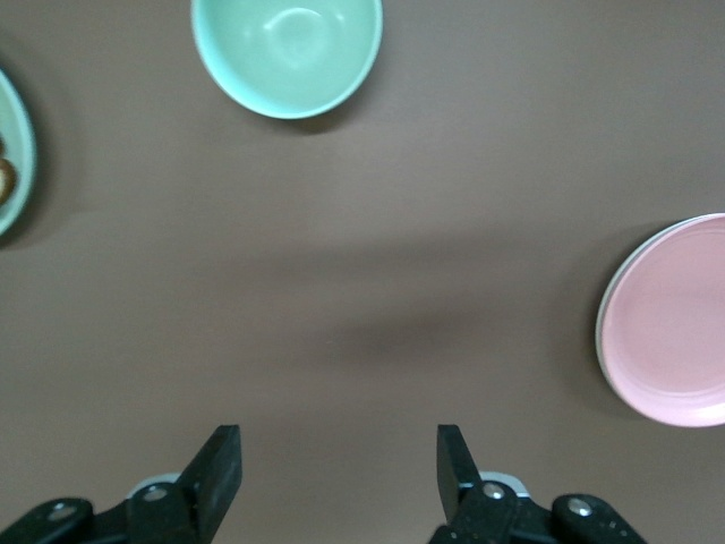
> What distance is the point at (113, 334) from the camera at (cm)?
42.4cm.
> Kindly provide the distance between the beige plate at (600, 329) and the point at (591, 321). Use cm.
2.1cm.
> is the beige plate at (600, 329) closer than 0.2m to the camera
No.
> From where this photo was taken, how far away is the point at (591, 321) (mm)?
409mm.
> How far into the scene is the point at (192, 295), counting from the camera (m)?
0.413m.
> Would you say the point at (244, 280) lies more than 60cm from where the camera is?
No.
